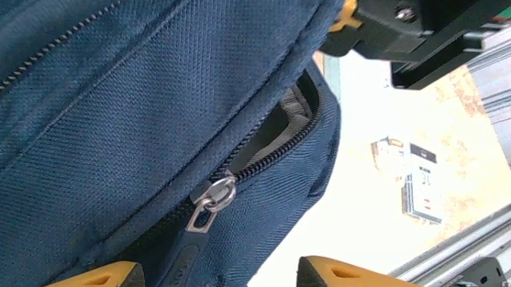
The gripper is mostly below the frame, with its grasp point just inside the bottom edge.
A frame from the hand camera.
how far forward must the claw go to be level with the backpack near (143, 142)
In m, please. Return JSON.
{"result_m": 0.008}
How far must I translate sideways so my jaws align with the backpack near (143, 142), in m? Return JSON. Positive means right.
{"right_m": -0.019}
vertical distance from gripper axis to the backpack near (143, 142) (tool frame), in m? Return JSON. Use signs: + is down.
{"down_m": -0.035}
